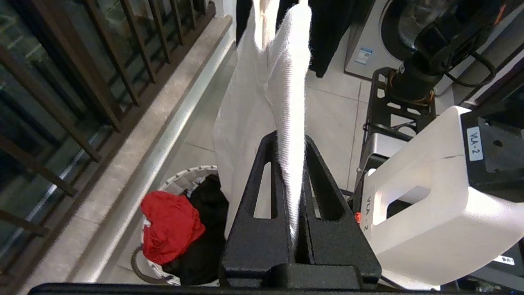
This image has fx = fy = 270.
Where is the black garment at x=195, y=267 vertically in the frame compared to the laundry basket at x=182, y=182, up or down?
Down

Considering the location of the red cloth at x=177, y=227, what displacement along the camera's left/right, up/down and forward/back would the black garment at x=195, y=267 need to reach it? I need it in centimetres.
Left by 6.0 cm, up by 9.9 cm, forward by 3.1 cm

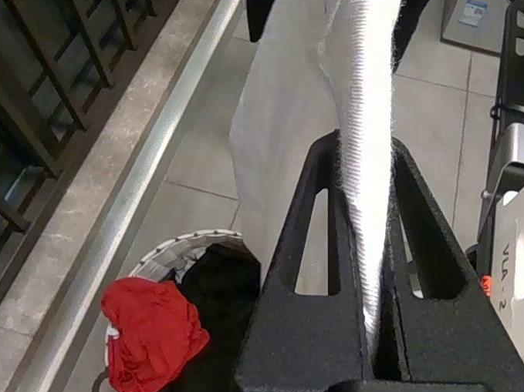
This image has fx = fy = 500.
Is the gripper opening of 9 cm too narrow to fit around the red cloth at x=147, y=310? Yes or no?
Yes

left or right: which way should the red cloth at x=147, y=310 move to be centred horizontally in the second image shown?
Right

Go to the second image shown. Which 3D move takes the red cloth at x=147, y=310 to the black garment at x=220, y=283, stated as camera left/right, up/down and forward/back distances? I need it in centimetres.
Right by 11.7 cm, up by 3.3 cm, forward by 6.9 cm

